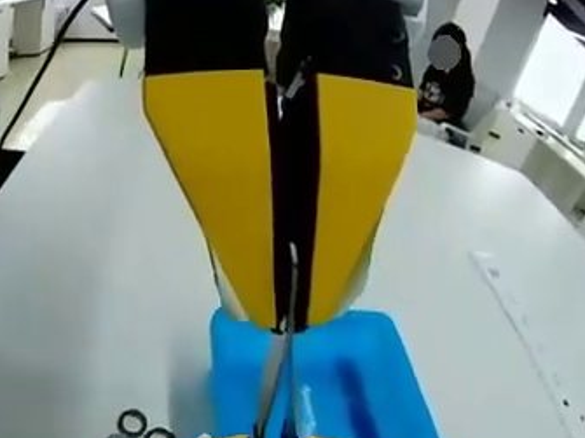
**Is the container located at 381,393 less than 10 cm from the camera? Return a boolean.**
false

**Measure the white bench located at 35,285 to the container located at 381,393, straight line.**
Estimated: 26.7 cm.

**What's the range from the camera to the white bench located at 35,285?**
It's 23.0 cm away.

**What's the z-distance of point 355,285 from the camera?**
It's 7.1 cm away.

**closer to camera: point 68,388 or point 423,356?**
Closer: point 68,388

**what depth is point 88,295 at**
Its depth is about 24.0 cm.

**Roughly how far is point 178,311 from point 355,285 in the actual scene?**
Just about 21.5 cm.

